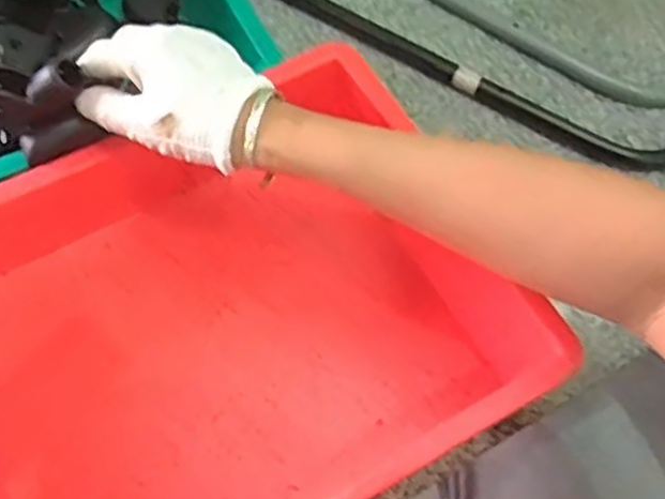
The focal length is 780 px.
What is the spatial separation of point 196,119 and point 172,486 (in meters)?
0.23

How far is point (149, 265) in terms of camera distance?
532 mm

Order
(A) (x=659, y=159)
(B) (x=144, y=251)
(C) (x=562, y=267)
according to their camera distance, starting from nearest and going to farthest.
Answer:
(C) (x=562, y=267) → (B) (x=144, y=251) → (A) (x=659, y=159)

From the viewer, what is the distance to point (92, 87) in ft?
1.46

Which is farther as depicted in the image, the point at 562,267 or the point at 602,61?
the point at 602,61

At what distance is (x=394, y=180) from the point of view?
1.354 ft

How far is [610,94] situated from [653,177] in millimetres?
76

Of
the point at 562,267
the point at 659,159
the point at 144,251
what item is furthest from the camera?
the point at 659,159

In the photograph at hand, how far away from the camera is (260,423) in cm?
49.7

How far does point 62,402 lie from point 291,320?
15.9cm

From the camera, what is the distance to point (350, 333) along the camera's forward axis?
0.53 m

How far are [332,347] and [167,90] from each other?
0.21 m

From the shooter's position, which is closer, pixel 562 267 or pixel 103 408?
pixel 562 267

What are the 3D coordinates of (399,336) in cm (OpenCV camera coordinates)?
(4.4, 5.9, 53.2)

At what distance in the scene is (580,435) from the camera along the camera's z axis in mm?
615

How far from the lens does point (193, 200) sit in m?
0.55

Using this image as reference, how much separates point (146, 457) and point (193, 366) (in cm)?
6.4

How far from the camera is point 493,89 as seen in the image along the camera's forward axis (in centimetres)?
61.3

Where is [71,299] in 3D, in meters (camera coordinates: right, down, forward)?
(-0.177, 0.034, 0.513)

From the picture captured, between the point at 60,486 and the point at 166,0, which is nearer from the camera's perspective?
the point at 60,486

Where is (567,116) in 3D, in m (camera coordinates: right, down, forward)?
(0.181, -0.104, 0.621)

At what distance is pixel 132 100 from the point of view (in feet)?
1.40

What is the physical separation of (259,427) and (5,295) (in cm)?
19.2
